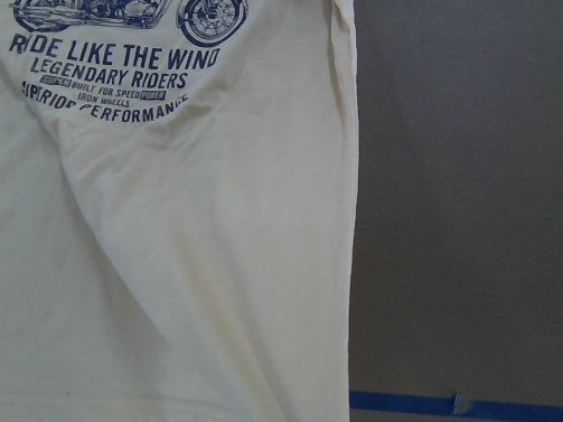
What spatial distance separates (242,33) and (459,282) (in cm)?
22.0

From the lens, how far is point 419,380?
0.308m

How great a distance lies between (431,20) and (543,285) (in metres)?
0.190

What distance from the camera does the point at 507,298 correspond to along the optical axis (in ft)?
1.024

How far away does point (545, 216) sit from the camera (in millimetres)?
318

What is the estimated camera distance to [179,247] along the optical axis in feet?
1.053

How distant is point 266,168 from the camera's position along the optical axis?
13.27 inches

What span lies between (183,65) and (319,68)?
9.5 cm

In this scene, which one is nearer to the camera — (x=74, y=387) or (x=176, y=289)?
(x=176, y=289)

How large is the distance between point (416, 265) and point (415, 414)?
87mm

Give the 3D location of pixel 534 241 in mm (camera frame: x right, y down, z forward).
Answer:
(156, 19, 316)

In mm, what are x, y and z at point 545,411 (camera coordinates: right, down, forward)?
(153, 116, 298)

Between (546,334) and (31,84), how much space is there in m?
0.379

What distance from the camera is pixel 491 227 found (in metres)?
0.320

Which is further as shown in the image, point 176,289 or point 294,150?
point 294,150

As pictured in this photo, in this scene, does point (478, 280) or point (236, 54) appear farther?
point (236, 54)

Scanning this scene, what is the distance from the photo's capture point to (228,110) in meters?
0.350

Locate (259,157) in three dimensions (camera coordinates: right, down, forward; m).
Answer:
(-0.015, -0.035, 0.340)

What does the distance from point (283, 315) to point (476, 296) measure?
4.69 inches

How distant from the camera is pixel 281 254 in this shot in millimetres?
313

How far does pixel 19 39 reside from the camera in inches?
14.92
